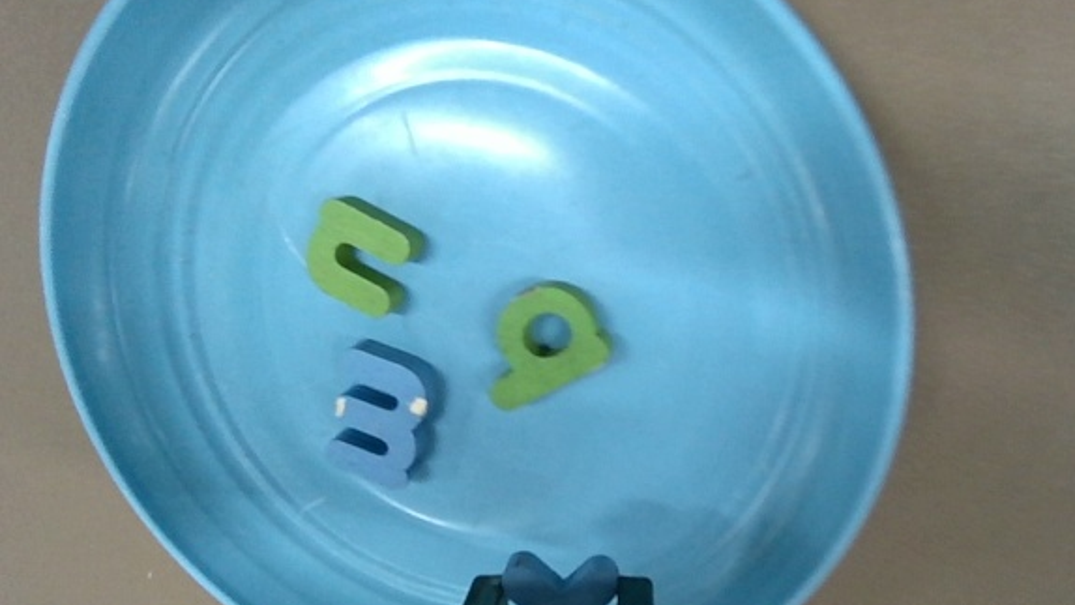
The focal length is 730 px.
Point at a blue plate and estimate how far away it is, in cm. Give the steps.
Location: (575, 96)
Edges: (49, 295), (909, 295)
Size in the image = 909 - 49 = 860 px
Actual size ≈ 19.4 cm
Depth = focal length · actual size / size in the image = 730 · 19.4 / 860 = 16.5 cm
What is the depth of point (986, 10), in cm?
14.7
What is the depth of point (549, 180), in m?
0.167
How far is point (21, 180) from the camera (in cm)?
19.1
